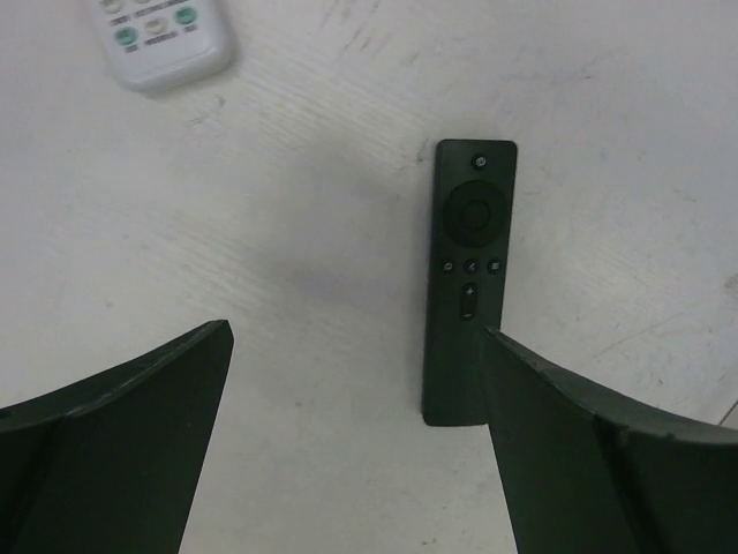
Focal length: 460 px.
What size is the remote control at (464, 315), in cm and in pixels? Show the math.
Actual size ≈ 15.0 cm
Edge pixels: (456, 424), (477, 141)
Size in the image = √((477 − 456)² + (424 − 141)²) = 284 px
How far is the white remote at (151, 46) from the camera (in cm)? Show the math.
Actual size ≈ 5.1 cm
Edge pixels: (104, 46), (233, 46)
Size in the image = 233 − 104 = 129 px
Distance from the camera = focal length × actual size / size in the image = 460 × 5.1 / 129 = 18.2 cm
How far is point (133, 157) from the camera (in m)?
0.21
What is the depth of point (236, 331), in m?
0.24
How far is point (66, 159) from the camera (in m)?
0.21
